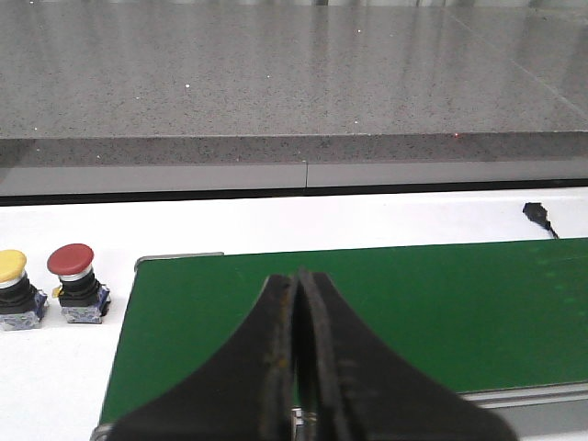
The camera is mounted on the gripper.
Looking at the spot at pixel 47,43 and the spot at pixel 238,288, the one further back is the spot at pixel 47,43.
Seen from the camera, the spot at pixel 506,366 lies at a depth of 34 cm.
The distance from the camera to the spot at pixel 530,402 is 33 cm.
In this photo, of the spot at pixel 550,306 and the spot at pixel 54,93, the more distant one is the spot at pixel 54,93.
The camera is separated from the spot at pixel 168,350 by 34 cm.
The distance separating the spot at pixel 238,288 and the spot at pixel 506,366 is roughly 22 cm.
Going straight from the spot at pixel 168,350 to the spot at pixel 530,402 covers 27 cm.
